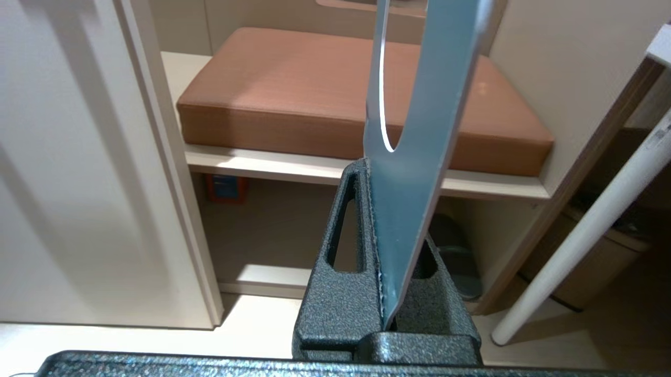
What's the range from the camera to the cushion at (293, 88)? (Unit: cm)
The depth is 63.3cm.
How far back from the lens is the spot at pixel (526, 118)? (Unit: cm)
Estimated at 63.3cm.
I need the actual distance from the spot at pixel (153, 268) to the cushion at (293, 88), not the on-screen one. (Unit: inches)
It comes to 16.8in.
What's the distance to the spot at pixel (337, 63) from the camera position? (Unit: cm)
Close to 74.6cm.
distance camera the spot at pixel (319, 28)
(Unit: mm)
Maybe 888mm.
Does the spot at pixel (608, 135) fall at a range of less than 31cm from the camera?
No
